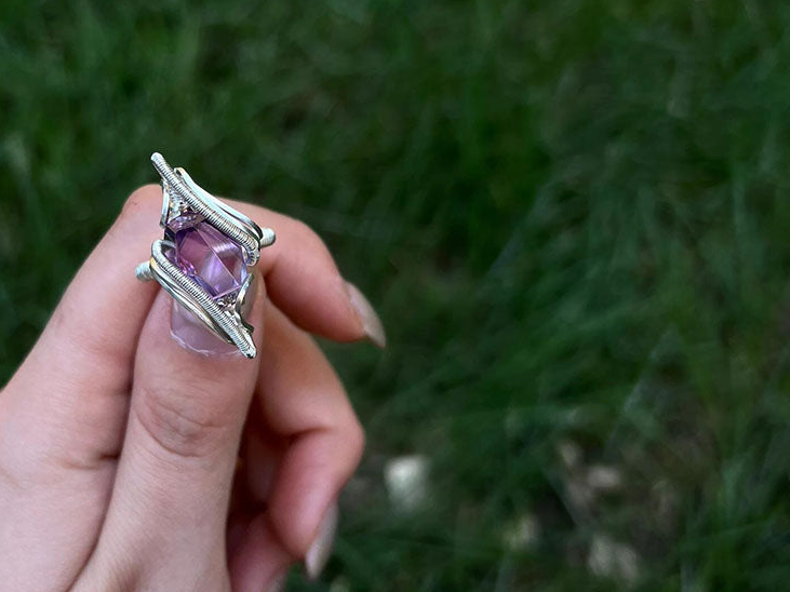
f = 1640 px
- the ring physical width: 1.9 cm
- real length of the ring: 2.8 cm
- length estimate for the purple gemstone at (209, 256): 1.3 cm
